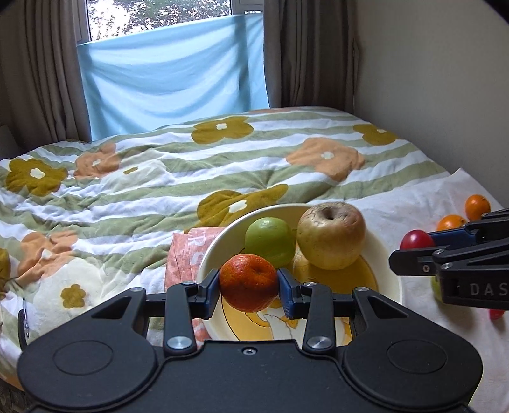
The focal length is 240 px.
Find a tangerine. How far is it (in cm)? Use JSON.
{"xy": [249, 282], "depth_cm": 12.3}
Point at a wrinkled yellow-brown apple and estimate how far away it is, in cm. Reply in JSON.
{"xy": [331, 235], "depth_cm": 20.3}
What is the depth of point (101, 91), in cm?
103.6
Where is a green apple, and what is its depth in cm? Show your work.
Pixel: (269, 240)
Edges: (247, 230), (294, 251)
Size in the image = sqrt((294 - 247)**2 + (251 - 230)**2) = 51 px
Actual size ~ 5.1 cm
Depth = focal length * actual size / size in the image = 240 * 5.1 / 51 = 24.0 cm
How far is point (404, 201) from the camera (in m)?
0.324
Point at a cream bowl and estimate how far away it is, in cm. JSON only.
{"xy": [386, 287], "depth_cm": 19.8}
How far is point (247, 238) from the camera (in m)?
0.229
